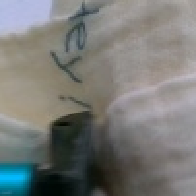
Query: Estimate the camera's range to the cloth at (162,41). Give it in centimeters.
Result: 12
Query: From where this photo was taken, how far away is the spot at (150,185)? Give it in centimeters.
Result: 9
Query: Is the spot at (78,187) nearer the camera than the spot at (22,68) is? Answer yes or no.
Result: Yes.
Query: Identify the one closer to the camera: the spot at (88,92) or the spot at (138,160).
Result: spot at (138,160)
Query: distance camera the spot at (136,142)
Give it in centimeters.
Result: 10
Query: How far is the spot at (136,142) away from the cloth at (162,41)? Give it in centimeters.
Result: 3
